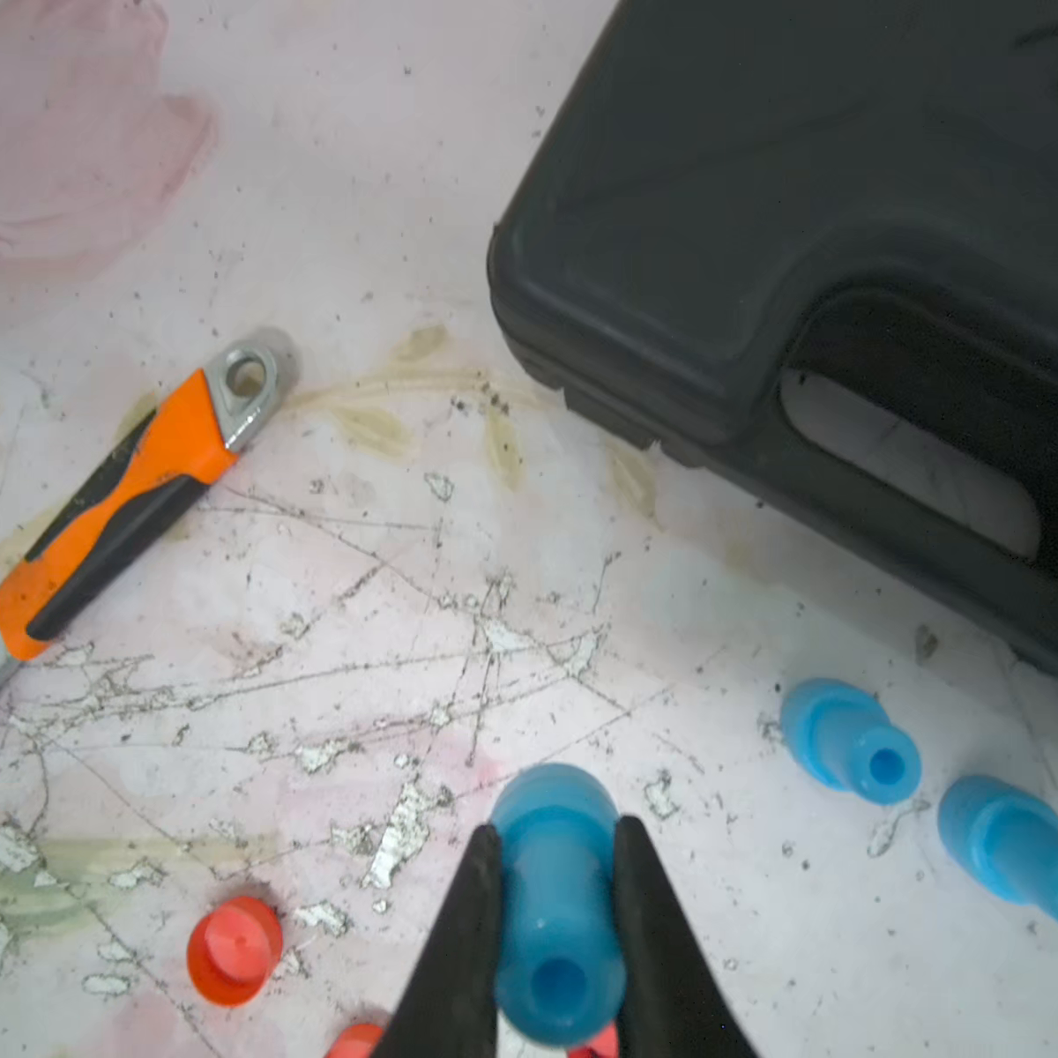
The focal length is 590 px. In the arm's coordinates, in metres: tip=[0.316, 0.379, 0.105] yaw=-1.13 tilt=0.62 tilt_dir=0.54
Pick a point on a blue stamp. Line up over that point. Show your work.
Blue stamp: pixel (556, 915)
Spot straight below the gripper: (552, 854)
Offset right in the image ≈ 0.002 m
Offset up in the image ≈ -0.001 m
Image right, in the arm's axes = (cos(yaw), sin(yaw)) = (cos(-1.13), sin(-1.13)) = (0.427, -0.904)
Image up, in the arm's axes = (-sin(yaw), cos(yaw)) = (0.904, 0.427)
Move = offset right · image right + offset up · image up = 0.002 · (0.427, -0.904) + (-0.001) · (0.904, 0.427) = (0.000, -0.002) m
Goal = tip + move = (0.316, 0.379) + (0.000, -0.002) = (0.316, 0.377) m
Distance to move = √(0.000² + (-0.002)²) = 0.002 m
Lined up already (within 0.02 m)? 0.002 < 0.02, so yes
